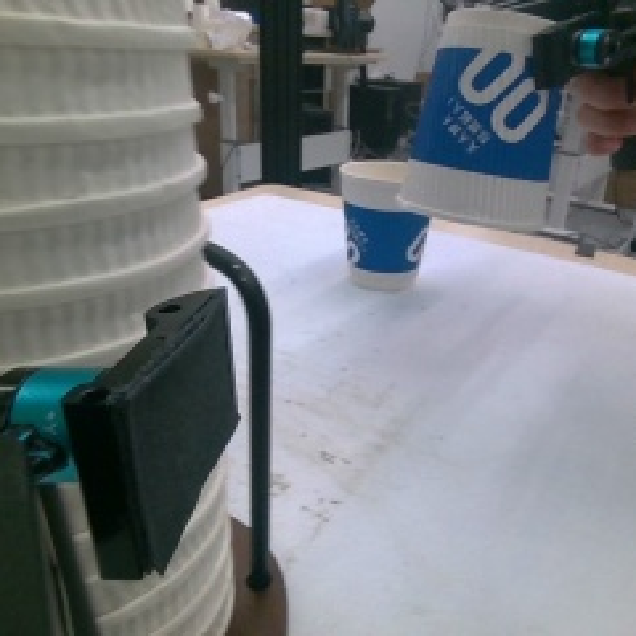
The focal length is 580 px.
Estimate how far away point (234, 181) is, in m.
2.328
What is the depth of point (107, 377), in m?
0.073
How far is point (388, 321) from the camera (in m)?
0.419
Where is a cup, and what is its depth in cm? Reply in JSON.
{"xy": [388, 231], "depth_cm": 43.8}
